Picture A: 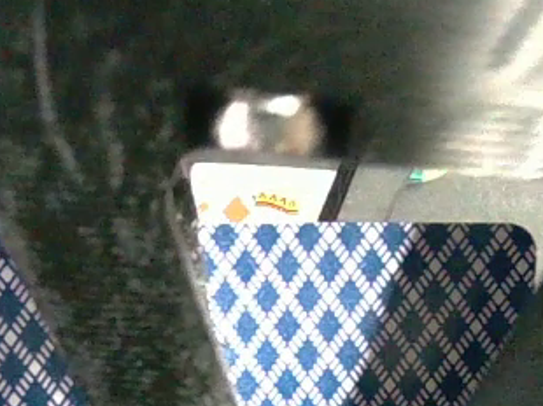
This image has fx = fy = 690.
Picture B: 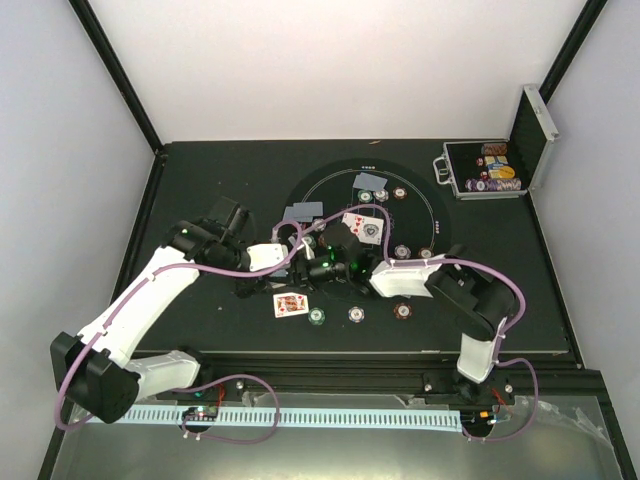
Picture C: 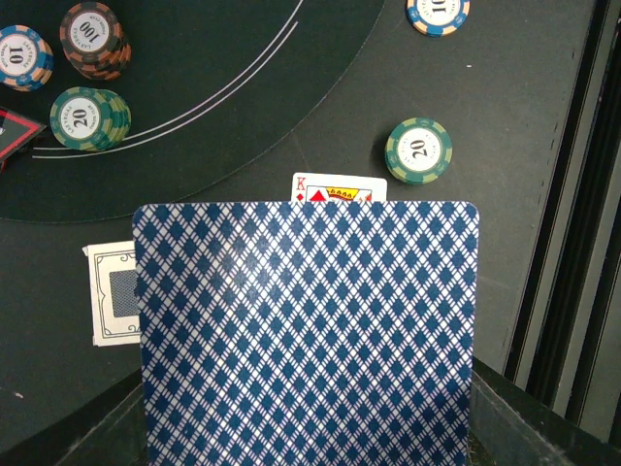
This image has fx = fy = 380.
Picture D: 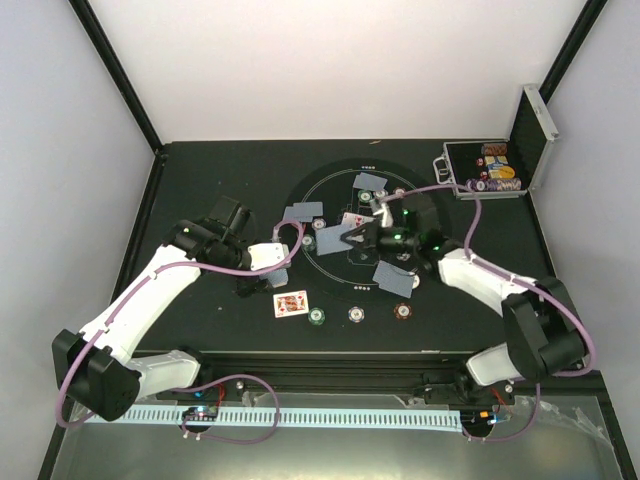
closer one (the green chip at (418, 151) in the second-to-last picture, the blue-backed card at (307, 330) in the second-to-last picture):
the blue-backed card
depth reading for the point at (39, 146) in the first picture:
1.5 in
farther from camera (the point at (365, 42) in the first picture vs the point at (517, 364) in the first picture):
the point at (517, 364) in the first picture
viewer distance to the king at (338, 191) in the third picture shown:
9.9 in
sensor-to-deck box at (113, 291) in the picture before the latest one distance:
9.3 in
